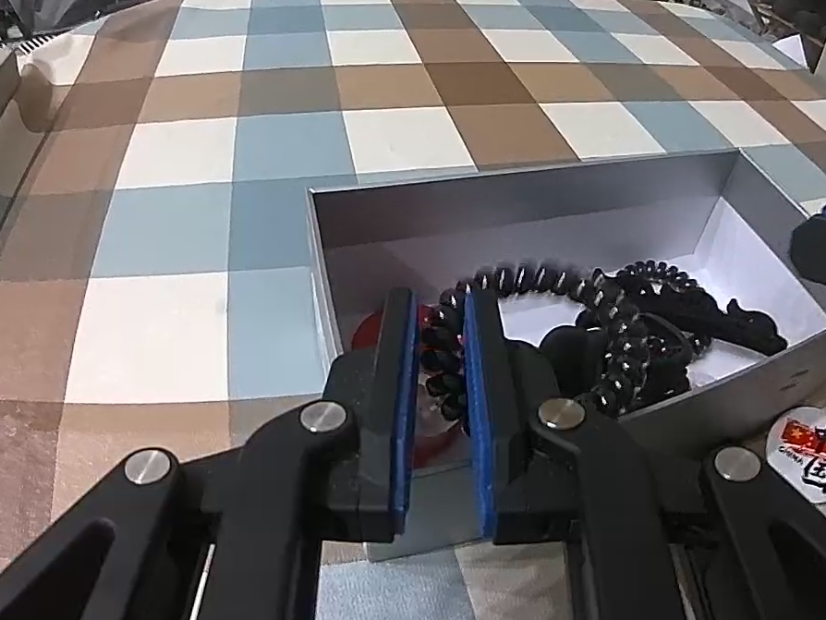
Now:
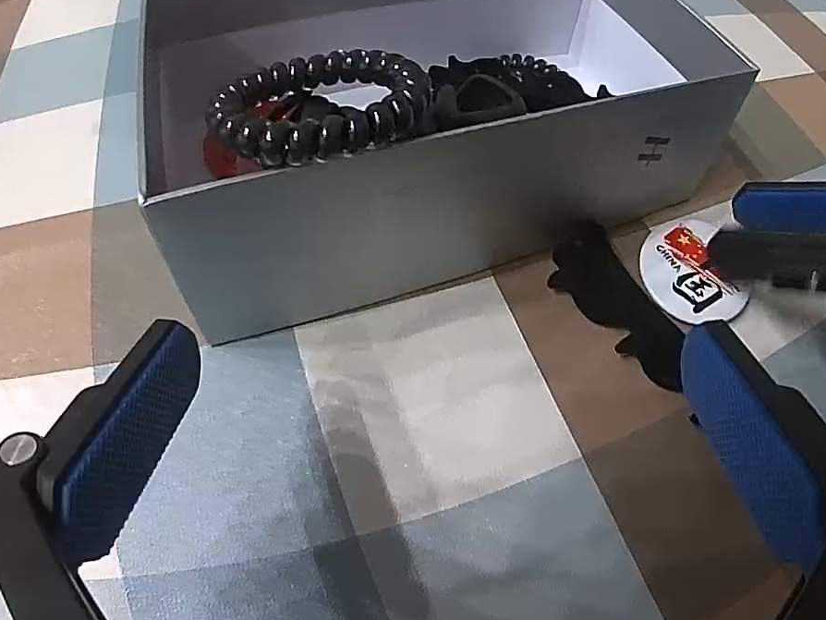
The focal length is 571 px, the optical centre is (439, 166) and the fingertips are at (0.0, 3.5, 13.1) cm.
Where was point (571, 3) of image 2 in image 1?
[702, 209]
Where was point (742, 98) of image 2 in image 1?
out of view
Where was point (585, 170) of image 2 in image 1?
[739, 405]
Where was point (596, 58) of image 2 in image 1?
[723, 262]
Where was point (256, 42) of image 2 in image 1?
[414, 252]
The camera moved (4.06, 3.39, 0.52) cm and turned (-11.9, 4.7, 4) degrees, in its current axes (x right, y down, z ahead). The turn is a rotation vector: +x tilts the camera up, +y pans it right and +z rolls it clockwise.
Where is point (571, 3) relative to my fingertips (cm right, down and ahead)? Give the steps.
Same point in image 1: (702, 209)
Lens distortion: too large to triangulate
Estimated depth ~ 24.2 cm
Right of the camera ~ 5.9 cm
Down from the camera ~ -7.3 cm
Offset = (right, down, depth) - fingertips = (5.9, -7.3, 24.2) - (0.0, 3.5, 13.1) = (5.9, -10.8, 11.1) cm
Would the fingertips close on that exact spot? no
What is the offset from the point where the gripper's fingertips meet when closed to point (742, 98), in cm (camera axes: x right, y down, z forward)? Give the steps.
Same point in image 1: out of view, so can't triangulate
Estimated depth ~ 17.2 cm
Right of the camera ~ 10.2 cm
Down from the camera ~ -2.3 cm
Offset = (right, down, depth) - fingertips = (10.2, -2.3, 17.2) - (0.0, 3.5, 13.1) = (10.2, -5.8, 4.1) cm
Would the fingertips close on that exact spot? no
